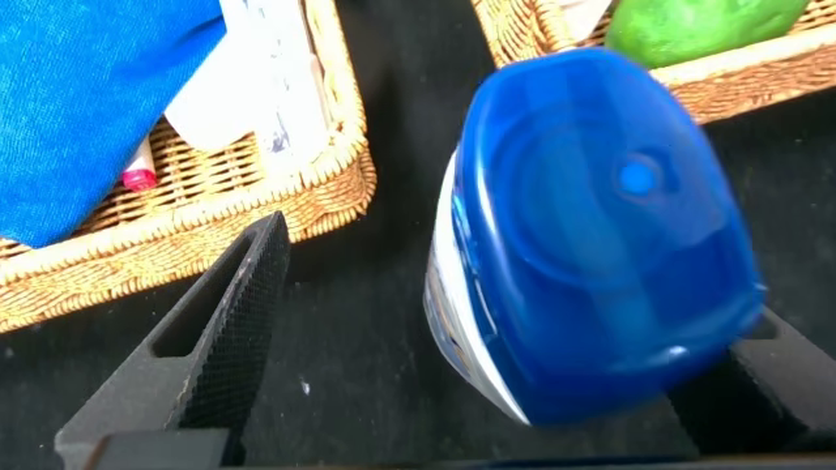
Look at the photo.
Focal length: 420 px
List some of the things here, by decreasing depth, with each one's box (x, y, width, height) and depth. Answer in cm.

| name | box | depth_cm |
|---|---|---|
| green object | [606, 0, 203, 68] | 18.8 |
| wicker basket | [472, 0, 364, 123] | 18.2 |
| blue cloth | [0, 0, 225, 248] | 17.8 |
| wicker basket | [0, 0, 376, 332] | 15.3 |

